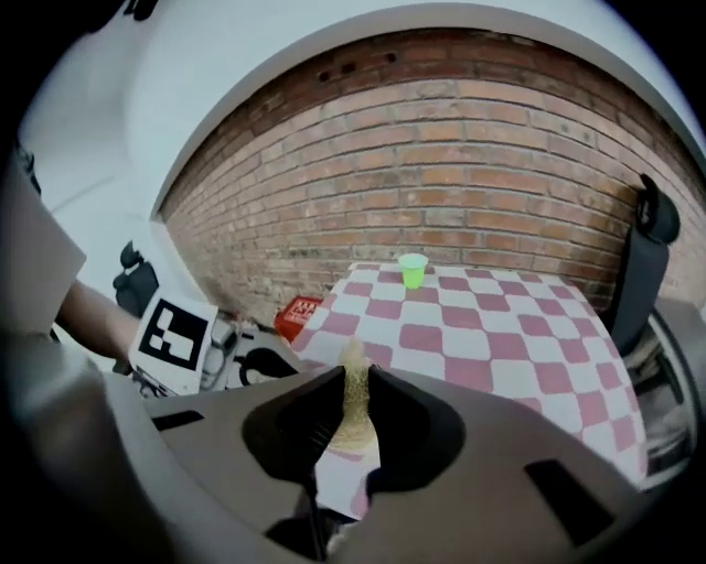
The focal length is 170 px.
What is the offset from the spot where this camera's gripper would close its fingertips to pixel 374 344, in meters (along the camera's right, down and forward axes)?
(0.046, 0.068, 0.221)

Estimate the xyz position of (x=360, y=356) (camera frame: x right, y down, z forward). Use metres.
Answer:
(0.003, 0.051, 0.112)

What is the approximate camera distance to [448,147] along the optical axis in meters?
0.324

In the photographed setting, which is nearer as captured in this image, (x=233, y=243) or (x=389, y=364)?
(x=389, y=364)

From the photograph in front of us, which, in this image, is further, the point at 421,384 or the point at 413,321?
the point at 413,321

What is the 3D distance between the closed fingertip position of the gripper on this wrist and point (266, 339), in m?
0.137

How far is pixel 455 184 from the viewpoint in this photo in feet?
1.222

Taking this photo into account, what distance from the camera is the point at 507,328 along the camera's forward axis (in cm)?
28.2

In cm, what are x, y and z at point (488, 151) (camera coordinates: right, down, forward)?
(33.9, -34.3, 28.8)

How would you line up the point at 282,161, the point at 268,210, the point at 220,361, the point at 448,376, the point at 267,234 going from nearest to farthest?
1. the point at 220,361
2. the point at 448,376
3. the point at 282,161
4. the point at 268,210
5. the point at 267,234

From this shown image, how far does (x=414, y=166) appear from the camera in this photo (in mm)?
385

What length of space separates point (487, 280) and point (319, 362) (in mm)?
502

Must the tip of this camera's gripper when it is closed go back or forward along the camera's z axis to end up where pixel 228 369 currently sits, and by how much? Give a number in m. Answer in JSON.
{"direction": "forward", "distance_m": 0.033}

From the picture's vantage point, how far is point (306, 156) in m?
0.461

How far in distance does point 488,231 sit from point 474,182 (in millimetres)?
150

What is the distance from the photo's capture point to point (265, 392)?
0.199ft

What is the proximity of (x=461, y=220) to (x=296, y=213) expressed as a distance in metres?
0.580

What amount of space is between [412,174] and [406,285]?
31.6 cm

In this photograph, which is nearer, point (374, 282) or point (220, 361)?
point (220, 361)

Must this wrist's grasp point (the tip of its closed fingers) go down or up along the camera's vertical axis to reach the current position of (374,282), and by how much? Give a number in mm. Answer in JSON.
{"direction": "up", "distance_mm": 60}

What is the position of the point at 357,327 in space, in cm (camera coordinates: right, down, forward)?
(0.5, 9.7, 37.0)

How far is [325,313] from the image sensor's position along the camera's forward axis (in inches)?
16.76

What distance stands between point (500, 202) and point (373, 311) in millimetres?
465

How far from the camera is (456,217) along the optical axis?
42.1cm

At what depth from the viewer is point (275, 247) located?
758mm

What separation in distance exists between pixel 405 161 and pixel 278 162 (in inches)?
17.70

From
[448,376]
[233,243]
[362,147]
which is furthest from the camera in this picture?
[233,243]
